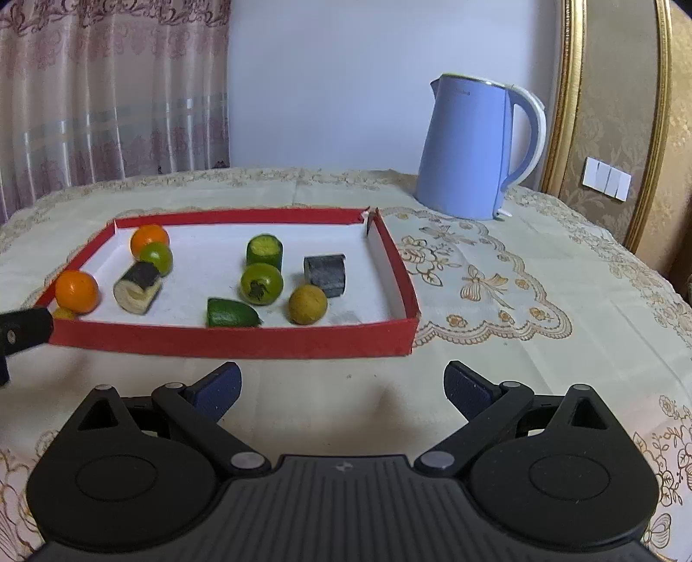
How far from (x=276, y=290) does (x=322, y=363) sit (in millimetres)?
69

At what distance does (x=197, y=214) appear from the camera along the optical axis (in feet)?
1.09

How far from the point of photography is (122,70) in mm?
655

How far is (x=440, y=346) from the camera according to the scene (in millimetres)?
236

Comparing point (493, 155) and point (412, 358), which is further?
point (493, 155)

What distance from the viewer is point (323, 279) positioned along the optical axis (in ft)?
0.83

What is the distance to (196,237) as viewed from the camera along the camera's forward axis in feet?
1.11

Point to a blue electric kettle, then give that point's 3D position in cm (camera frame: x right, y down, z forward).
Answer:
[480, 146], at (20.7, -21.4, 42.7)

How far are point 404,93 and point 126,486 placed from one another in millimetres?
1144

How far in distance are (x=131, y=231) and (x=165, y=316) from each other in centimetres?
16.8

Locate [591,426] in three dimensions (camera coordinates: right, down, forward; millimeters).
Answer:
(68, 38, 64)

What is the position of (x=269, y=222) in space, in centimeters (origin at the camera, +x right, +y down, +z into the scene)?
(-8.2, -7.2, 34.7)

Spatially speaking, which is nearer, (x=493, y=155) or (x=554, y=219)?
(x=493, y=155)

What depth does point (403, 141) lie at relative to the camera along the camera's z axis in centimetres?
102.0

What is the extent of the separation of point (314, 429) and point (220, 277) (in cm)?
17.5

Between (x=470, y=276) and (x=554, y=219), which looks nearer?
(x=470, y=276)

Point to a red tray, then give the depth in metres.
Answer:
[242, 342], 0.196 metres

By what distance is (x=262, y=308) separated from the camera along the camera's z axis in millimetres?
256

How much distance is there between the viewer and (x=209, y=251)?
1.048 feet
